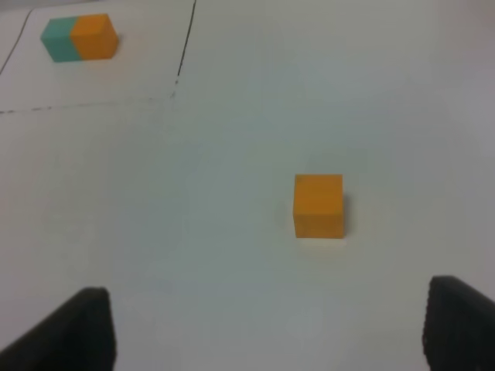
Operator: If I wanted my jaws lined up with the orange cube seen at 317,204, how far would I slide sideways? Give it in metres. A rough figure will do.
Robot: 0.06 metres right
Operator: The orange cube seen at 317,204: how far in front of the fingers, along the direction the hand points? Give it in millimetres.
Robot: About 242 millimetres
